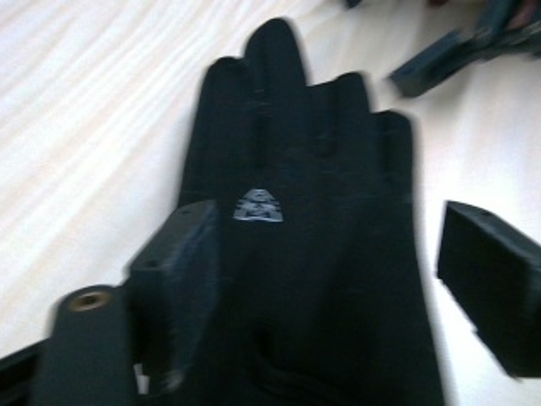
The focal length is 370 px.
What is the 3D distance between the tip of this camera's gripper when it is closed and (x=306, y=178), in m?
0.068

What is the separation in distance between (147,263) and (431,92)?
0.200 metres

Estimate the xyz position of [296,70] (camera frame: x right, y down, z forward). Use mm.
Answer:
(15, -76, 208)

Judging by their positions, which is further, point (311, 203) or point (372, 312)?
point (311, 203)

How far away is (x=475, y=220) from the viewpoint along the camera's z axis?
8.3 cm

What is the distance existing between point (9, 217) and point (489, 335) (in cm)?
18.6

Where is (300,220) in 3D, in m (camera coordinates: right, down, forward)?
(0.014, 0.008, 0.168)

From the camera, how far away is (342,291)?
0.491 feet

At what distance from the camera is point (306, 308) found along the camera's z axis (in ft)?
0.471

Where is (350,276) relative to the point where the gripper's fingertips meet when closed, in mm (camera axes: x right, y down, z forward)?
(16, 24, 43)

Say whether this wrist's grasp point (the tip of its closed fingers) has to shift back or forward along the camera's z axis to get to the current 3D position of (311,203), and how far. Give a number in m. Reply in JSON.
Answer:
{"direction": "forward", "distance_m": 0.059}

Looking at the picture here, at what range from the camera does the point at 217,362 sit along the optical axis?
0.412 feet

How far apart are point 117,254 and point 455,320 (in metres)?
0.147

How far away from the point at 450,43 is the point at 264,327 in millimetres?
160

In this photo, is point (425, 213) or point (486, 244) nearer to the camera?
point (486, 244)

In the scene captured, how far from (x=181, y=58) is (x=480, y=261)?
0.194 metres

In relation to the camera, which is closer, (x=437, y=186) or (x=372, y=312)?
(x=372, y=312)

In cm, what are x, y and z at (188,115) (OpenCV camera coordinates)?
(-4.3, -4.6, 19.6)

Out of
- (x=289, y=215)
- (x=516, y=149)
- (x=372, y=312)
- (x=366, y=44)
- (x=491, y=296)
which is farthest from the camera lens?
(x=366, y=44)

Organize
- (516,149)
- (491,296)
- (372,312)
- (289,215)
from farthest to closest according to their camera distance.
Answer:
(516,149)
(289,215)
(372,312)
(491,296)

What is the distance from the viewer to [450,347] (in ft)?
0.476

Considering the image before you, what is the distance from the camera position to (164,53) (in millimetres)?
217

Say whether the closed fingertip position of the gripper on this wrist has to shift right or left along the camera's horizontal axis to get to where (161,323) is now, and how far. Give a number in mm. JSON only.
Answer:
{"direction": "left", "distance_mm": 38}

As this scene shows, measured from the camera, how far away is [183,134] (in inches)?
7.48

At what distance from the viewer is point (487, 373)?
0.142 metres

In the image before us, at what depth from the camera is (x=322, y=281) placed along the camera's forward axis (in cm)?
15.3

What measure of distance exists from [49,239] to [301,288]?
10.9cm
